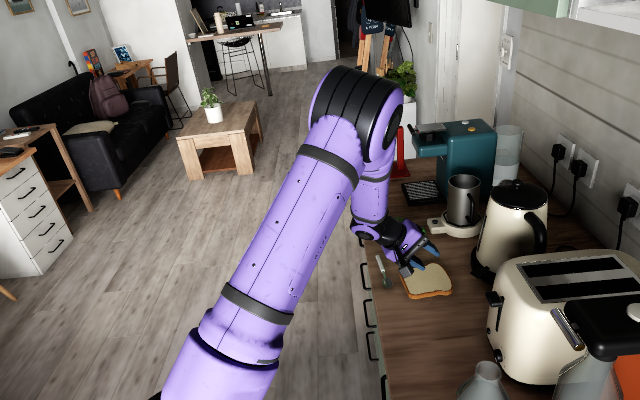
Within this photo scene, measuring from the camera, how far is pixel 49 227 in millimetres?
2898

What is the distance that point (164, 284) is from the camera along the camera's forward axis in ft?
8.385

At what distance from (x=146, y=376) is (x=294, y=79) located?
17.614 feet

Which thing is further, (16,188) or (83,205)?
(83,205)

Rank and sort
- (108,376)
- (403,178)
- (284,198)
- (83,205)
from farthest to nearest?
(83,205), (108,376), (403,178), (284,198)

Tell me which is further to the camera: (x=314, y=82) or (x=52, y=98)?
(x=314, y=82)

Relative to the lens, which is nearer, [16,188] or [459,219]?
[459,219]

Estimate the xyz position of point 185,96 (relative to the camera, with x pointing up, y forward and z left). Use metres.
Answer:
(1.417, 5.623, 1.841)

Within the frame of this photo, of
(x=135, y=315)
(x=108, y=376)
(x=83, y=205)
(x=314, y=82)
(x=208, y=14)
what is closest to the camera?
(x=108, y=376)

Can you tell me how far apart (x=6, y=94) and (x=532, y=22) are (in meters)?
3.934

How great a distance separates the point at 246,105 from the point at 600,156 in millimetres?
3532

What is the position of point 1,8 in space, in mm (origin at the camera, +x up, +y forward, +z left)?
(1622, 3479, 2697)

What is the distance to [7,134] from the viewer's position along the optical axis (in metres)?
3.012

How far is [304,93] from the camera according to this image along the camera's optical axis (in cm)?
581.0

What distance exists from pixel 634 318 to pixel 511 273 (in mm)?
258

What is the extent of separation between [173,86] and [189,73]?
43.0 centimetres

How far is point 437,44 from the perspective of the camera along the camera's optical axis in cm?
247.8

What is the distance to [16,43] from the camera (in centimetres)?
360.6

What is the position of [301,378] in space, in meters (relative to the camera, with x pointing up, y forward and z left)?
(-0.812, 1.869, 0.084)

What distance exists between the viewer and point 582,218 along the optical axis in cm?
115.8

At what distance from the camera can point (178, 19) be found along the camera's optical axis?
513.0 centimetres

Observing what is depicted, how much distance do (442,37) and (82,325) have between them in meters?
2.651

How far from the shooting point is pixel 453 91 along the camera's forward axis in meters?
2.568
